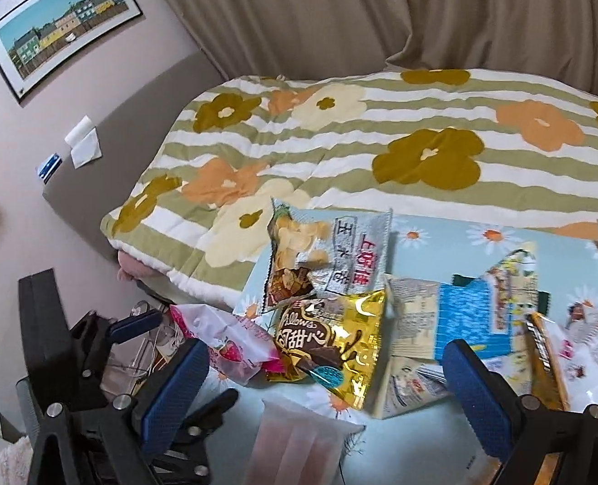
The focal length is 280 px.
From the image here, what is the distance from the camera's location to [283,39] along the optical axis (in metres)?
1.00

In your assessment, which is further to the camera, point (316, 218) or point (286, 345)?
point (316, 218)

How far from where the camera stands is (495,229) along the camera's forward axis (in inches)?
8.58

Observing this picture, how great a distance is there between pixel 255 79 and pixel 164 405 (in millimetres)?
1298

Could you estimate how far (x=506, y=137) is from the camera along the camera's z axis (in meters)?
0.47

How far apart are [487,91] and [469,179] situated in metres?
0.44

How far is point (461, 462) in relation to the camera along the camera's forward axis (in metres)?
0.12

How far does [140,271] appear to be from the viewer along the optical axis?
2.264 feet

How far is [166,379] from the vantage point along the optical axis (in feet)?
0.24

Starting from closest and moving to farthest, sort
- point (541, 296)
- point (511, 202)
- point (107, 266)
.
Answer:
1. point (541, 296)
2. point (511, 202)
3. point (107, 266)

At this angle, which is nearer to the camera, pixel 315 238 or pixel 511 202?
pixel 315 238

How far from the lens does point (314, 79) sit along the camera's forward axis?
3.722 ft

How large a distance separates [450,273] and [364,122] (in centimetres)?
60.5

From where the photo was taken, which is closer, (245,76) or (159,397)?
(159,397)

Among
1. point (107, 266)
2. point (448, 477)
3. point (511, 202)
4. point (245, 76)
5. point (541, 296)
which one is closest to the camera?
point (448, 477)

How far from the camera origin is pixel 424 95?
68.6 cm

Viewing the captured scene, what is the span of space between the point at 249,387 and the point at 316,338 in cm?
9.4

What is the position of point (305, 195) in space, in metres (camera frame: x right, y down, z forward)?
(0.013, -0.100, 0.592)

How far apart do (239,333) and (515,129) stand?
0.71m

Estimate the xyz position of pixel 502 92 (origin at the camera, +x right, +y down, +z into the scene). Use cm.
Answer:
(58.1, -46.3, 57.6)

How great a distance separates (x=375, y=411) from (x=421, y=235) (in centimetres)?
15.5

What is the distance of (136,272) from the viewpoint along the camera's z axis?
27.72 inches

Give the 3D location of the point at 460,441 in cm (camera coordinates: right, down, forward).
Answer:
(10.4, 13.0, 12.6)
